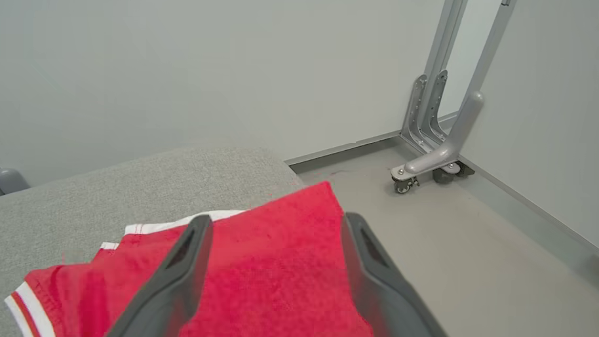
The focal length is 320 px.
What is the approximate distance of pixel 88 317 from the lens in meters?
0.186

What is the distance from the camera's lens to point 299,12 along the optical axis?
0.633m

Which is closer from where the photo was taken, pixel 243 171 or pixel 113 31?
pixel 243 171

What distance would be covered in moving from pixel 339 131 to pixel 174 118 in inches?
17.59

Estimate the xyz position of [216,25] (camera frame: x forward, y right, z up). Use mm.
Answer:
(576, -152, 261)

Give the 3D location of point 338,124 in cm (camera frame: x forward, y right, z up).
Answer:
(88.4, 10.4, 11.9)

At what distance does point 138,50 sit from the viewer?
1.773ft

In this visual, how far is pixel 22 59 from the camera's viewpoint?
465 millimetres

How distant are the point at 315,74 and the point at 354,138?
272 millimetres

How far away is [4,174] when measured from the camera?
54.5 centimetres

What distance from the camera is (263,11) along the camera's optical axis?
0.599 m

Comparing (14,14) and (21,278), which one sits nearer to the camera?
(21,278)

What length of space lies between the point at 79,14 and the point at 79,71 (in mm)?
97

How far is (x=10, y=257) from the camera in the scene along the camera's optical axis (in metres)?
0.257

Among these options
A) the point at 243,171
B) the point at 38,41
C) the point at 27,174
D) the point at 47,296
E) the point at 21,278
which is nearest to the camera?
the point at 47,296

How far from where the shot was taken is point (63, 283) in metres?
0.198

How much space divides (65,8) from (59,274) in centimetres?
44.5

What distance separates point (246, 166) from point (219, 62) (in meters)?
0.334

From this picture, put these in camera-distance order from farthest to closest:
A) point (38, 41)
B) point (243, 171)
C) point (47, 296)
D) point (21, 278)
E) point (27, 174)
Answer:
point (27, 174), point (38, 41), point (243, 171), point (21, 278), point (47, 296)

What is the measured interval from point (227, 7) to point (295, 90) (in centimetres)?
24.6

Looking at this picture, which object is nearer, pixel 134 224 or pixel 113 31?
pixel 134 224

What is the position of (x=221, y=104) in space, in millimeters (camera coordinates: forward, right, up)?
(683, -168, 138)

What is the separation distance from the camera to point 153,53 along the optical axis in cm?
55.5
